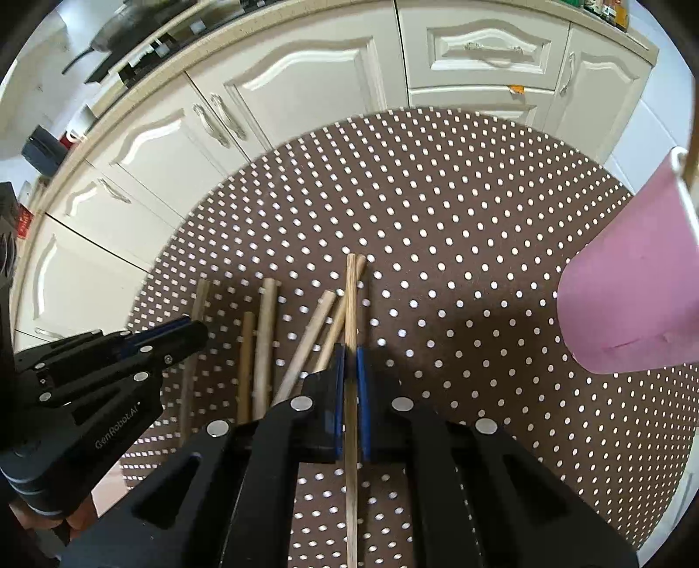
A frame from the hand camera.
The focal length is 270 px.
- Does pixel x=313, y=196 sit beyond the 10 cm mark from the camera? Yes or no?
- Yes
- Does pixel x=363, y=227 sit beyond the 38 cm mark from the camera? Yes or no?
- No
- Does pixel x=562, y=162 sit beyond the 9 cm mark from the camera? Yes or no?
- Yes
